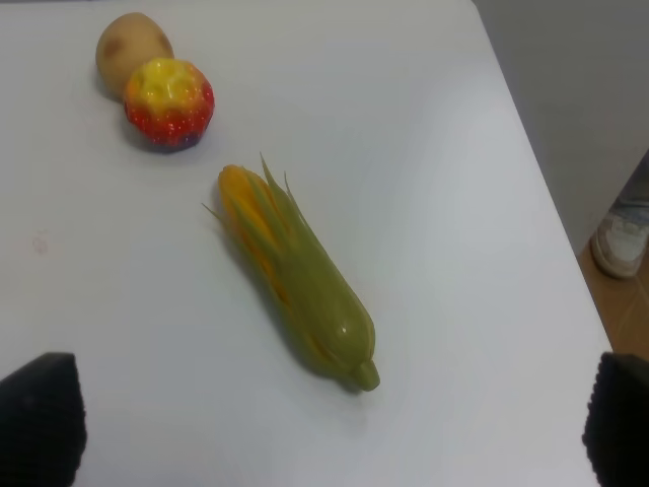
side offset from the gripper to the tan fruit @ (134, 40):
left 6.0 inches
the tan fruit @ (134, 40) ahead of fingertips along the approach axis:
16.4 inches
Euclidean distance to the corn @ (330, 325) from fingertips:
9.6 inches
